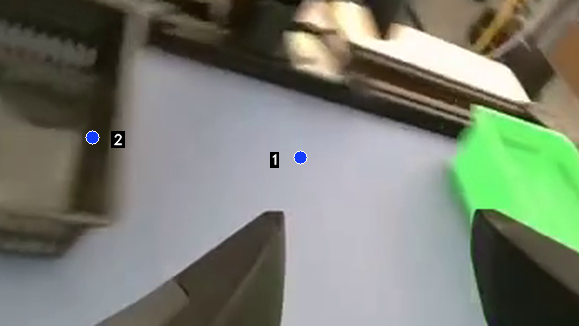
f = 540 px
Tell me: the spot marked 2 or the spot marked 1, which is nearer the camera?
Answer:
The spot marked 2.
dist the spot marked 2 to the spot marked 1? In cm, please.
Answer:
14.0 centimeters.
